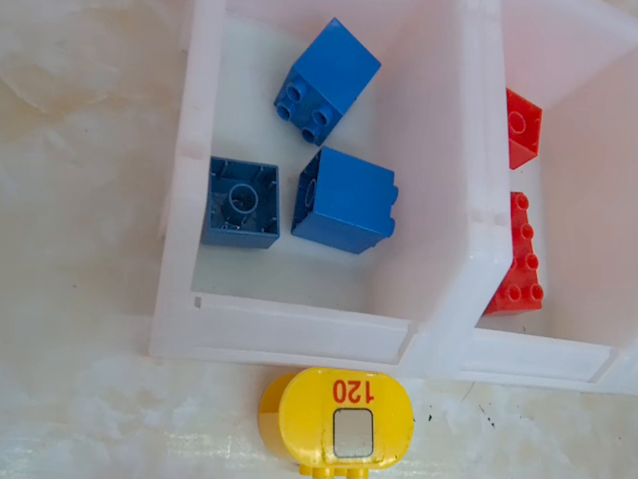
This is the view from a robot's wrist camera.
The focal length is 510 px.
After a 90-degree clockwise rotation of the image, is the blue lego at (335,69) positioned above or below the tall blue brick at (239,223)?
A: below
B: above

A

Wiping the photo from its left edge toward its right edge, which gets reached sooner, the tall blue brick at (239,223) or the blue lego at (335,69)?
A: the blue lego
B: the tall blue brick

B

